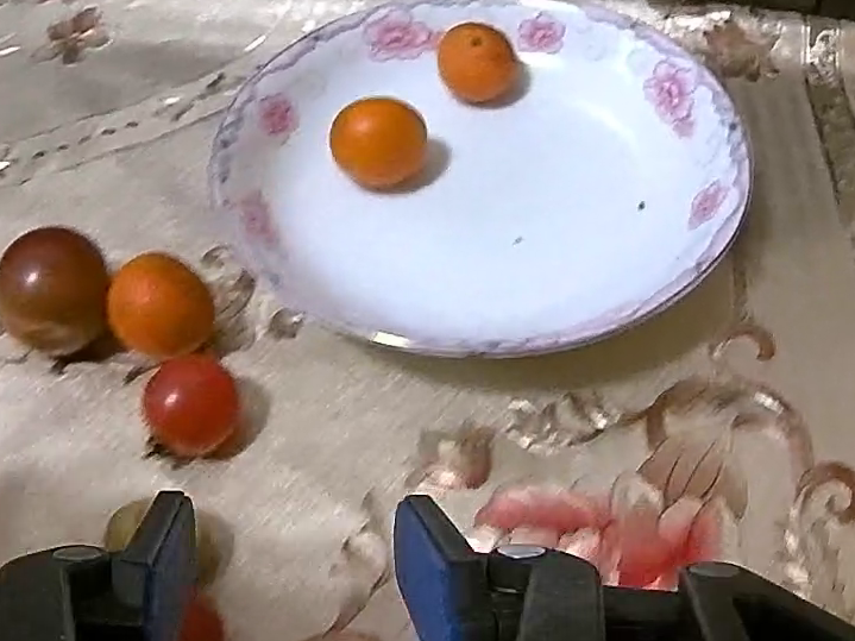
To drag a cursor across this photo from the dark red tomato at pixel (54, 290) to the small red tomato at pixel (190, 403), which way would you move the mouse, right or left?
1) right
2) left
1) right
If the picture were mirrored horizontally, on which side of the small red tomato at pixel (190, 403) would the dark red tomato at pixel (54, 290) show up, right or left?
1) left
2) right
2) right
